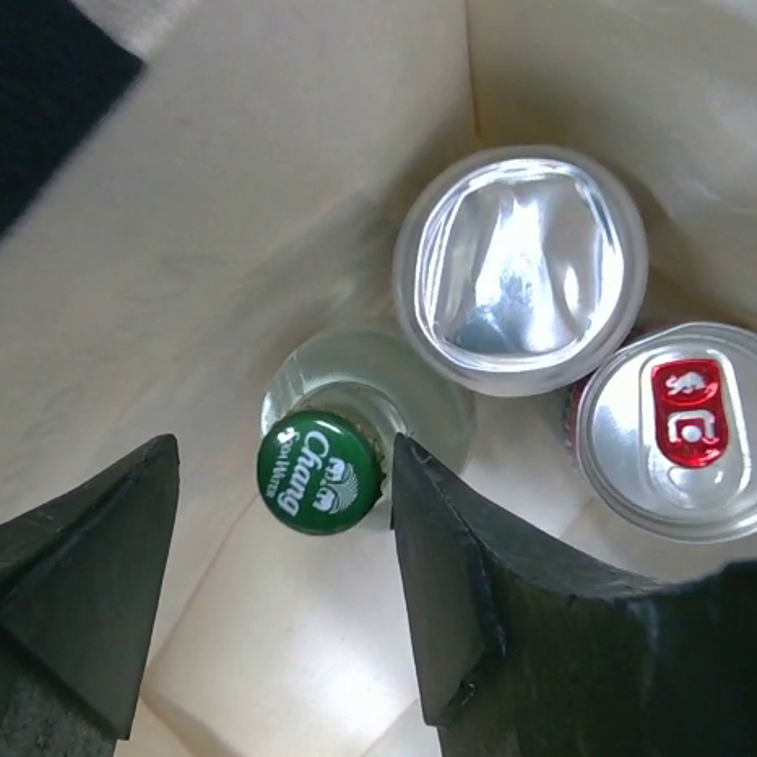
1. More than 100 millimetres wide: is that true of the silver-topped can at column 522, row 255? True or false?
False
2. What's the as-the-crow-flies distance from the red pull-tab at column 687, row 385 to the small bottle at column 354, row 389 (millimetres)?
76 millimetres
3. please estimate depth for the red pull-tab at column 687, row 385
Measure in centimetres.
14.5 centimetres
